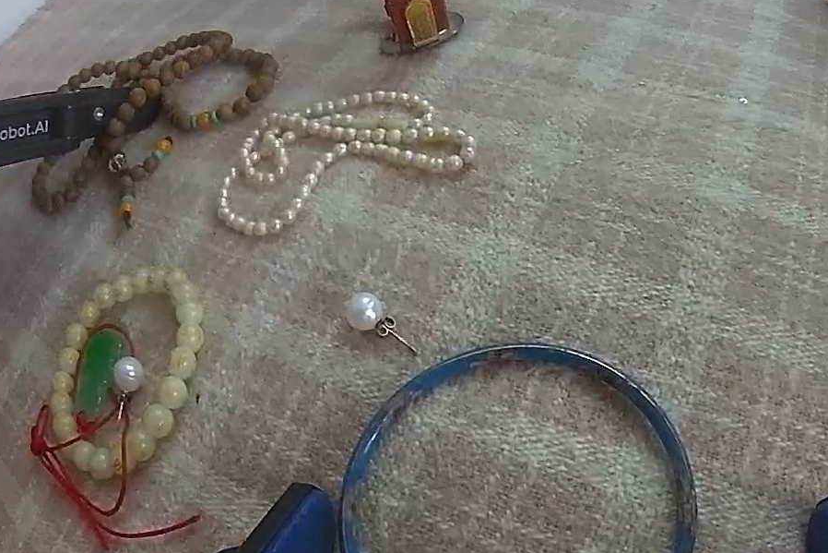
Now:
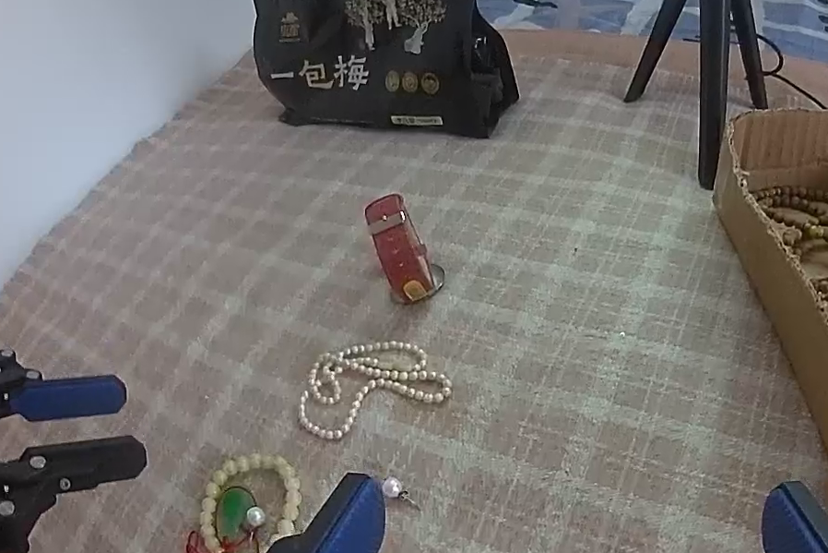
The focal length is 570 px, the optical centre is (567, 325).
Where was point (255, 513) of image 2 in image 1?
[129, 369]
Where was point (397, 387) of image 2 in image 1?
[383, 151]
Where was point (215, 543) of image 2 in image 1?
[68, 423]
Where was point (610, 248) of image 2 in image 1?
[701, 11]
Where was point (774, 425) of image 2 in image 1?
out of view
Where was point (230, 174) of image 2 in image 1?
out of view
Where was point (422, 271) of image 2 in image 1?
out of view
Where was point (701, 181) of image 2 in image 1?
out of view
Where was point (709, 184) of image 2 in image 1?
out of view
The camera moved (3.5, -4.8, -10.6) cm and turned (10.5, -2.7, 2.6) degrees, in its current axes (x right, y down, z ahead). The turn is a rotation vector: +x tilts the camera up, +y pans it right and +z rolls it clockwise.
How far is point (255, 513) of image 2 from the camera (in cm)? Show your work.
Match in image 1: (129, 369)
Lens distortion: too large to triangulate
Depth by eye ≈ 22.1 cm
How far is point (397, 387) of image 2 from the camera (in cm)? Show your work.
Match in image 1: (383, 151)
Lens distortion: too large to triangulate
Depth by eye ≈ 26.6 cm
